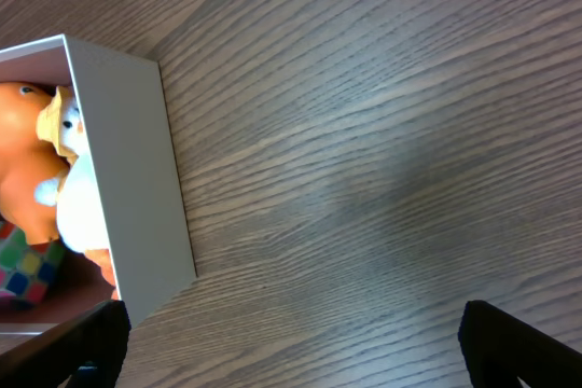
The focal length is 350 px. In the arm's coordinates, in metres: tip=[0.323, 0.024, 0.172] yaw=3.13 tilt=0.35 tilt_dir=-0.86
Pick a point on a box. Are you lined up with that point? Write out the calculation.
Box: pixel (113, 77)
Where the gripper would land: (346, 200)
Gap right in the image ≈ -0.151 m
Gap up in the image ≈ 0.087 m
Image right, in the arm's axes = (cos(yaw), sin(yaw)) = (cos(3.13), sin(3.13)) = (-1.000, 0.012)
Image up, in the arm's axes = (-sin(yaw), cos(yaw)) = (-0.012, -1.000)
Move = gap right * image right + gap up * image up = -0.151 * (-1.000, 0.012) + 0.087 * (-0.012, -1.000) = (0.150, -0.089) m
New position = tip + move = (0.323, 0.024) + (0.150, -0.089) = (0.473, -0.065) m
Length of the move = sqrt(0.150^2 + (-0.089)^2) = 0.174 m
Lined up (within 0.02 m)? 0.174 >= 0.02, so no
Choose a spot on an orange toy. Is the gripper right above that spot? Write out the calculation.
Orange toy: pixel (19, 162)
Where the gripper would land: (346, 200)
Gap right in the image ≈ -0.253 m
Gap up in the image ≈ 0.027 m
Image right, in the arm's axes = (cos(yaw), sin(yaw)) = (cos(3.13), sin(3.13)) = (-1.000, 0.012)
Image up, in the arm's axes = (-sin(yaw), cos(yaw)) = (-0.012, -1.000)
Move = gap right * image right + gap up * image up = -0.253 * (-1.000, 0.012) + 0.027 * (-0.012, -1.000) = (0.253, -0.030) m
New position = tip + move = (0.323, 0.024) + (0.253, -0.030) = (0.576, -0.006) m
Length of the move = sqrt(0.253^2 + (-0.030)^2) = 0.255 m
Lined up (within 0.02 m)? 0.255 >= 0.02, so no
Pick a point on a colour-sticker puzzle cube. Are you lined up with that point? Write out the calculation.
Colour-sticker puzzle cube: pixel (5, 269)
Where the gripper would land: (346, 200)
Gap right in the image ≈ -0.267 m
Gap up in the image ≈ -0.060 m
Image right, in the arm's axes = (cos(yaw), sin(yaw)) = (cos(3.13), sin(3.13)) = (-1.000, 0.012)
Image up, in the arm's axes = (-sin(yaw), cos(yaw)) = (-0.012, -1.000)
Move = gap right * image right + gap up * image up = -0.267 * (-1.000, 0.012) + (-0.060) * (-0.012, -1.000) = (0.268, 0.057) m
New position = tip + move = (0.323, 0.024) + (0.268, 0.057) = (0.591, 0.081) m
Length of the move = sqrt(0.268^2 + 0.057^2) = 0.274 m
Lined up (within 0.02 m)? 0.274 >= 0.02, so no
